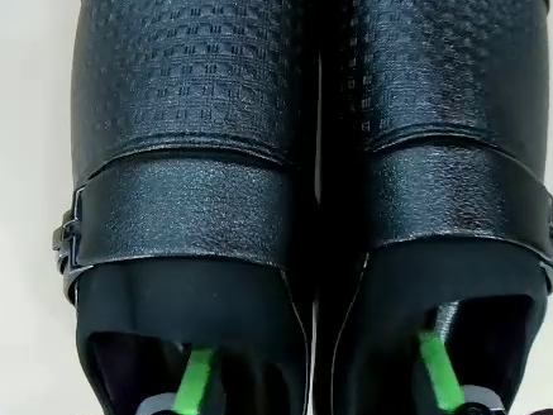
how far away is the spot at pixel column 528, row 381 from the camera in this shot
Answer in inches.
8.9 inches
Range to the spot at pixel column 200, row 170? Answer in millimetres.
103 millimetres
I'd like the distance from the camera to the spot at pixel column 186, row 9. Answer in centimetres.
11.3 centimetres
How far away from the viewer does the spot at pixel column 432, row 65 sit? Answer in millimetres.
108 millimetres
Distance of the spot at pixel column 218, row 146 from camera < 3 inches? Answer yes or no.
No
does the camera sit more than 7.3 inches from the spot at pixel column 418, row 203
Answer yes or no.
No
